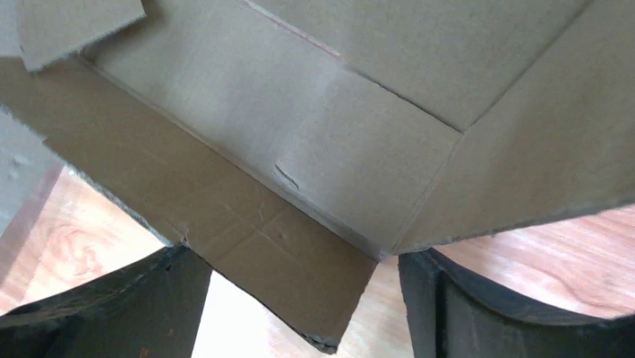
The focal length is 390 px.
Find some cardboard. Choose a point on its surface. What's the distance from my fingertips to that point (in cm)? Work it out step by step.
Where the fingertips would meet: pixel (304, 240), depth ≈ 14.9 cm
Cardboard: pixel (73, 12), depth ≈ 17.1 cm
Forward = object depth − fingertip depth = 17.1 − 14.9 = 2.2 cm
Right of the fingertips ≈ -10.5 cm
Down from the fingertips ≈ -10.0 cm
Total distance = √(forward² + right² + down²) = √(2.2² + (-10.5)² + (-10.0)²) = 14.7 cm
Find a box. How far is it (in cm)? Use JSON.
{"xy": [319, 126], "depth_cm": 16.4}
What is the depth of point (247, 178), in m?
0.170
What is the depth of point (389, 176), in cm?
15.7
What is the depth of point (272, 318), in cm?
17.4
